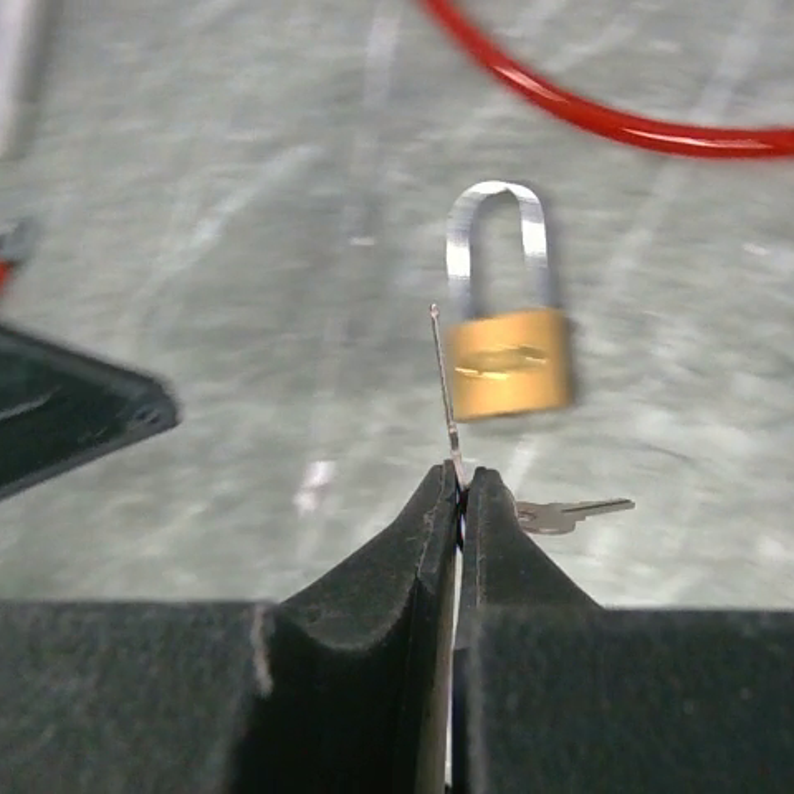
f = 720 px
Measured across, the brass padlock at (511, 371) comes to 5.1 centimeters.
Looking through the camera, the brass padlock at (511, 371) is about 31.8 centimeters away.
